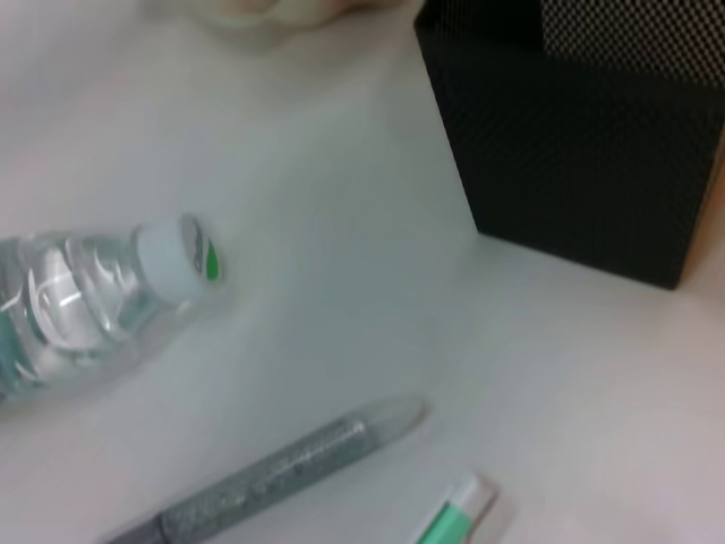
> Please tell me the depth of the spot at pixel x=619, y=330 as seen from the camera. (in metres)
0.226m.
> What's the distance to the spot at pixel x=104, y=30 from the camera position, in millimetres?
364mm.
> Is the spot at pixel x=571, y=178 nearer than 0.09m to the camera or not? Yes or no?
No.
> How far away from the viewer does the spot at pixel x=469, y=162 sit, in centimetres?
20.8cm.
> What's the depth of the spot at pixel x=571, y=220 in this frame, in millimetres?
212mm.
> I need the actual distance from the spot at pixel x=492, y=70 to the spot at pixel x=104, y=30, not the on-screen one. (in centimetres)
27.4cm.
